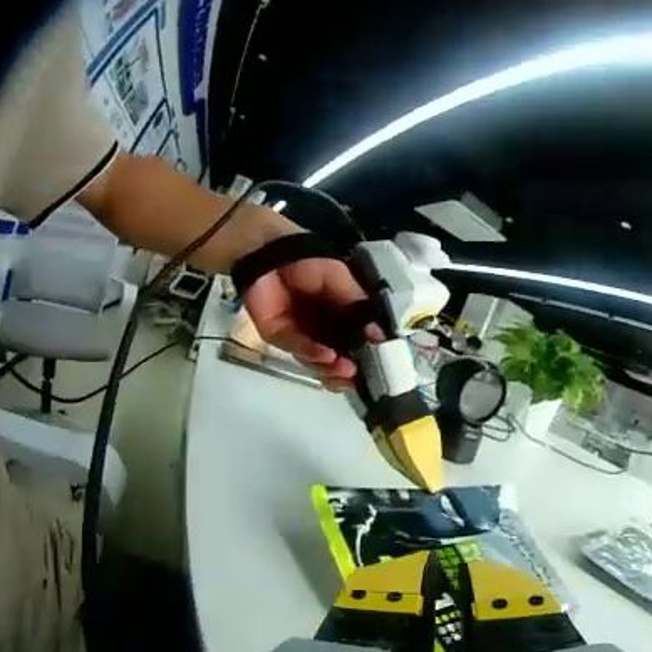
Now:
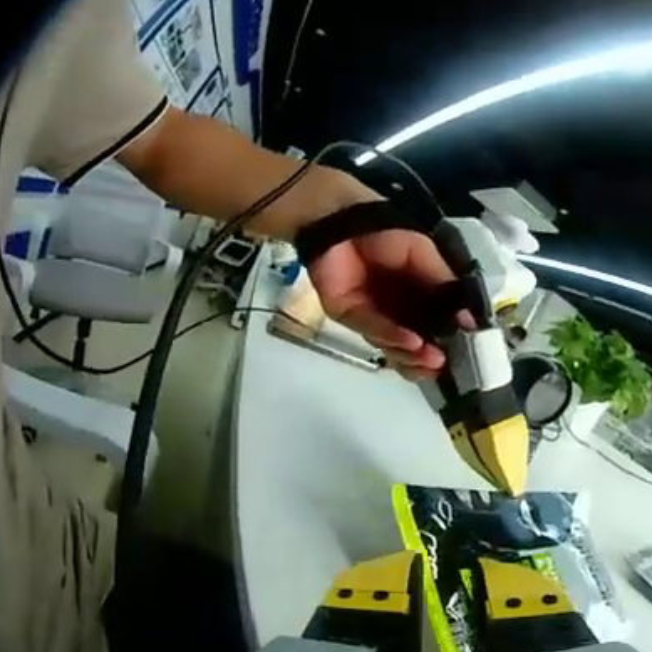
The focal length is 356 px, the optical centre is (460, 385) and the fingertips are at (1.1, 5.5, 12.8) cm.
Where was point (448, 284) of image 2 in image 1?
[358, 302]
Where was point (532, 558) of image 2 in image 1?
[455, 546]
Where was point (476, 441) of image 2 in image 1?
[393, 443]
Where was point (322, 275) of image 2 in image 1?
[253, 303]
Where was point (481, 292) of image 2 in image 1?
[387, 307]
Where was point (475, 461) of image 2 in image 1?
[395, 462]
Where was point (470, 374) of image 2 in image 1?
[378, 381]
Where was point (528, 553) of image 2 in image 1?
[451, 542]
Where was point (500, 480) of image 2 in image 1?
[417, 477]
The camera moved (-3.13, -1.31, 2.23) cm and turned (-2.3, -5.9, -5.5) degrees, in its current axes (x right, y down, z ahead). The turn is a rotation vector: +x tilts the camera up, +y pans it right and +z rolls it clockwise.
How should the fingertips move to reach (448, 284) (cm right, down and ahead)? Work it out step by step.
Match in image 1: (358, 302)
Lens distortion: too large to triangulate
Depth ≈ 20.6 cm
Right of the camera ≈ -0.7 cm
Down from the camera ≈ -6.1 cm
From the fingertips = (right, down, depth) − fingertips = (-0.7, -6.1, 20.6) − (1.1, 5.5, 12.8) = (-1.8, -11.6, 7.8) cm
Would closing now pinch that exact spot? no
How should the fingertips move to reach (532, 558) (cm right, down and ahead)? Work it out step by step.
Match in image 1: (455, 546)
Lens distortion: too large to triangulate
Depth ≈ 17.6 cm
Right of the camera ≈ 3.9 cm
Down from the camera ≈ 9.5 cm
From the fingertips = (right, down, depth) − fingertips = (3.9, 9.5, 17.6) − (1.1, 5.5, 12.8) = (2.8, 4.0, 4.8) cm
Would closing now pinch that exact spot? no
